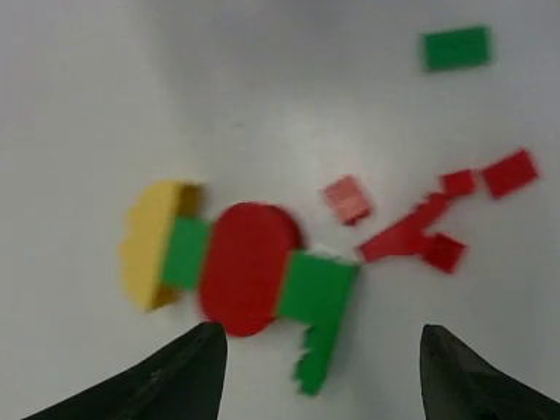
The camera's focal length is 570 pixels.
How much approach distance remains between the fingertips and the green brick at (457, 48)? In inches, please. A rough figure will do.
about 7 inches
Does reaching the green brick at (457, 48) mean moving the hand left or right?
right
